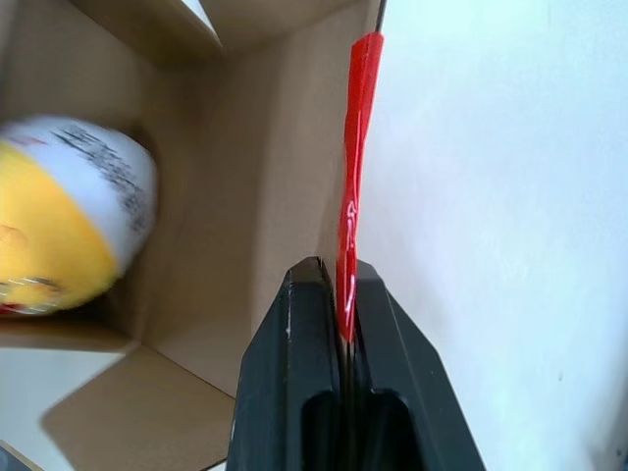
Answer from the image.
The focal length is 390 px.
- deeper of the red tape near (355,178) and the spot at pixel (91,194): The spot at pixel (91,194).
- deeper of the spot at pixel (153,416) and the spot at pixel (498,110): The spot at pixel (498,110).
- deeper of the spot at pixel (549,415) and the spot at pixel (298,85): The spot at pixel (298,85).
- line length the red tape near (355,178) to the spot at pixel (153,416): 4.2 inches.
- depth of the spot at pixel (205,20): 6.5 inches.
